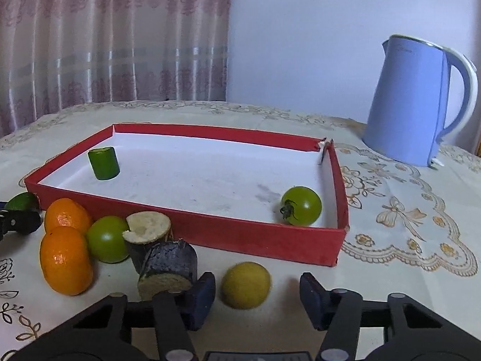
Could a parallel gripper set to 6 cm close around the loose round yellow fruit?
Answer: Yes
